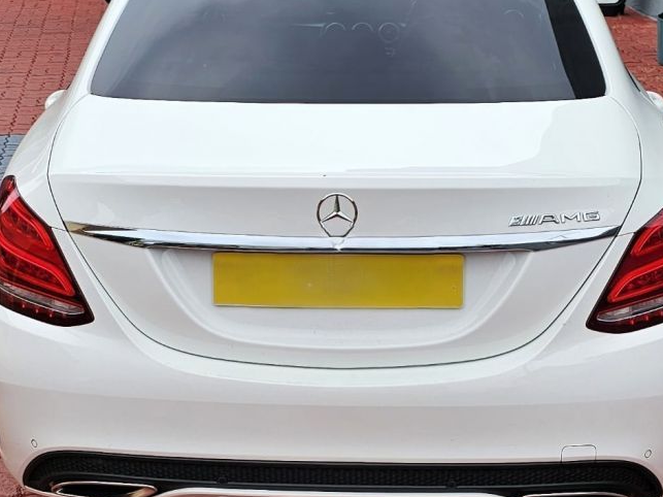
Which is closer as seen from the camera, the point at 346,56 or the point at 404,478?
the point at 404,478

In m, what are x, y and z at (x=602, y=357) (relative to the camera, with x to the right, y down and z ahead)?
(0.58, 0.23, 2.70)

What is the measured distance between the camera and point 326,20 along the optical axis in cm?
350

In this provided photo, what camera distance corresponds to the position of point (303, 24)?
3492 mm

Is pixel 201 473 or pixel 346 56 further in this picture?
pixel 346 56

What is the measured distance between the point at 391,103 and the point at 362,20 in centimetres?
51

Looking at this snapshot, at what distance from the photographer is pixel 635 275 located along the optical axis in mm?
2731

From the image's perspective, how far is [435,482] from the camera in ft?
9.00

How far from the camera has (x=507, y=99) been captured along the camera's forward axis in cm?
313

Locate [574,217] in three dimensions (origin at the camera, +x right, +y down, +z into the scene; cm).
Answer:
(52, -7, 267)

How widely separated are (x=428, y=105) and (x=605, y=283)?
26.3 inches

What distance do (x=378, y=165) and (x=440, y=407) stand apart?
0.54 meters

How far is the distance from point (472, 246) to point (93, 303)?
0.83m

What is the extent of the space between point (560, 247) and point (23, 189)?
122 cm

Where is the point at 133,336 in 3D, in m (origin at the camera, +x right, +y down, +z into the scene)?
(-0.43, 0.19, 2.73)

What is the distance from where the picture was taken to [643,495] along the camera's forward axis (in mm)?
2842

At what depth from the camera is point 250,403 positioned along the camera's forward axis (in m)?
2.68

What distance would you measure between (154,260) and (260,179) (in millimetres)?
286

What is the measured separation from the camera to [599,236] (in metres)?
2.68

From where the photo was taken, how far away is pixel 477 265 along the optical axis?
266 cm
